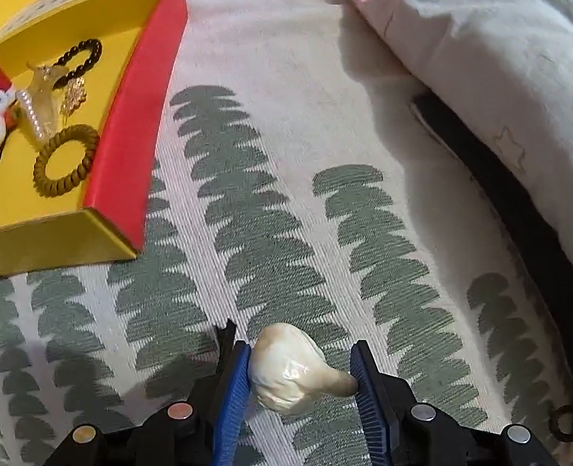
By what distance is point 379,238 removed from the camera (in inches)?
7.34

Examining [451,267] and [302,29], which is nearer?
[451,267]

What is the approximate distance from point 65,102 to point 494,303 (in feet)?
1.160

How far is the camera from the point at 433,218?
0.199 m

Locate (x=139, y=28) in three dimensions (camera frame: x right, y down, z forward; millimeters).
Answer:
(-148, -209, 262)

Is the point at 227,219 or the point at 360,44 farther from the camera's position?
the point at 360,44

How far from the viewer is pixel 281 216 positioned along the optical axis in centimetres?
18.5

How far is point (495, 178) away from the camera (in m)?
0.208

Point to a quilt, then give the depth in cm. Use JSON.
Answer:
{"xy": [545, 86], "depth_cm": 13.3}

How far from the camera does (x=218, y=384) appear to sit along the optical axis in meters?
0.088

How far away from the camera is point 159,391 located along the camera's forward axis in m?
0.150

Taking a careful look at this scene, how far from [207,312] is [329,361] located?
6.8 cm

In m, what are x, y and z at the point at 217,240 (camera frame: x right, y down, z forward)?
(-0.038, 0.004, 0.177)

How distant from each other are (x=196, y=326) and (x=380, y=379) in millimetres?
104

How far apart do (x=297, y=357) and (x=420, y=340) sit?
9.3cm

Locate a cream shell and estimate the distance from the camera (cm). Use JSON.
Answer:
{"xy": [284, 379], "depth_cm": 10.2}

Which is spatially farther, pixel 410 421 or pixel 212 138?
pixel 212 138

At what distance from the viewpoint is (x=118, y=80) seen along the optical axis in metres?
0.224

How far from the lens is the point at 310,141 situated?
8.17 inches
